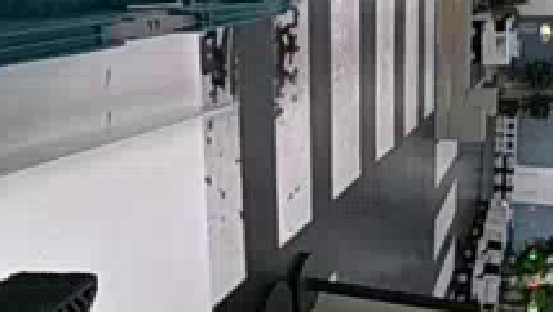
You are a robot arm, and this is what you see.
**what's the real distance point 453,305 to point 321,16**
159.7 centimeters

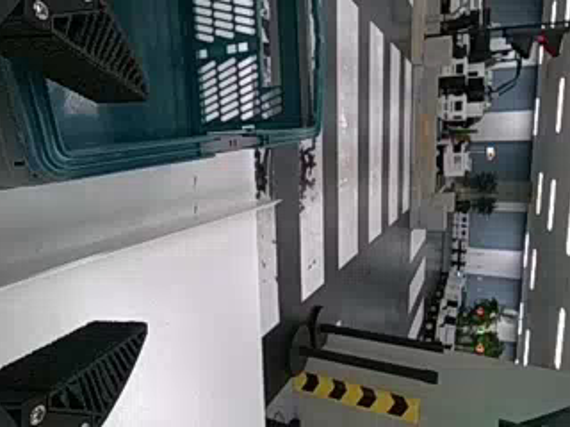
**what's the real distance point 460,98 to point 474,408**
748.2 centimeters

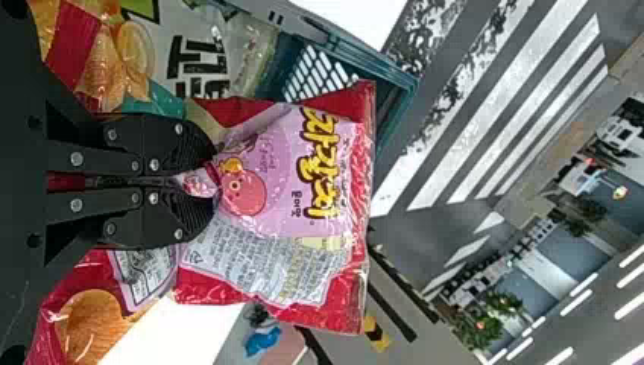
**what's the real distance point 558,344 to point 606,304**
142.0 centimeters

